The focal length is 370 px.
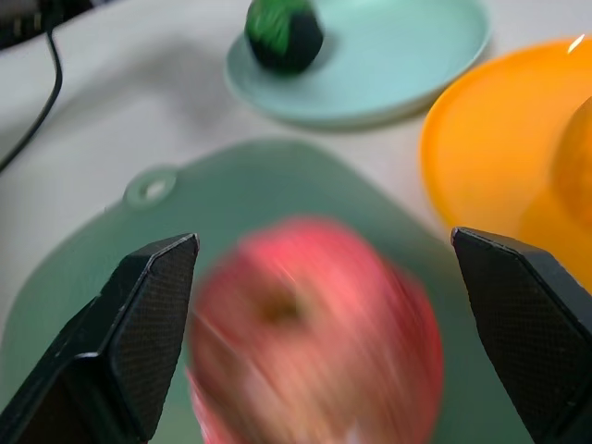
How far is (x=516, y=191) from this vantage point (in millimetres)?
190

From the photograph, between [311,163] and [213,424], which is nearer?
[213,424]

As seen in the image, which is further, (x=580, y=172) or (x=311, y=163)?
(x=311, y=163)

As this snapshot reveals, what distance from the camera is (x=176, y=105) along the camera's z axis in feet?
1.02

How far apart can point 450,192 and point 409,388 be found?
0.13 meters

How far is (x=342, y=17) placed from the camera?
13.11 inches

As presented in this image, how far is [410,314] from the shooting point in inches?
4.13

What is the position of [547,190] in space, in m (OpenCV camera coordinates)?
(0.133, -0.016, 0.187)

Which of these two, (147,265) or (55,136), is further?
(55,136)

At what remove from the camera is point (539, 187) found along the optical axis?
0.19m

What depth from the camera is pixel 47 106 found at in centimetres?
34.5

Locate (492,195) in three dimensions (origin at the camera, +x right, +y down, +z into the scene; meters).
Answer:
(0.106, -0.014, 0.191)

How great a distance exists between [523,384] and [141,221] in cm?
21.5

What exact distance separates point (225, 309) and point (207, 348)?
0.040 ft

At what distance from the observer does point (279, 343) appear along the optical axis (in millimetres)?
101

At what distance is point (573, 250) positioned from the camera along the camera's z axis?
166 millimetres

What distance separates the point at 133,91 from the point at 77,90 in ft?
0.23

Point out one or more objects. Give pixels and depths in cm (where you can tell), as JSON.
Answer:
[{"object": "pale green plate", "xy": [389, 59]}, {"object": "green mat", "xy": [231, 198]}, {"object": "black cable", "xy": [57, 77]}, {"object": "orange plate", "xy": [505, 153]}, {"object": "tabletop", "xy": [140, 103], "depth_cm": 32.7}, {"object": "dark green fruit", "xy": [282, 31], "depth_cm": 25.8}]
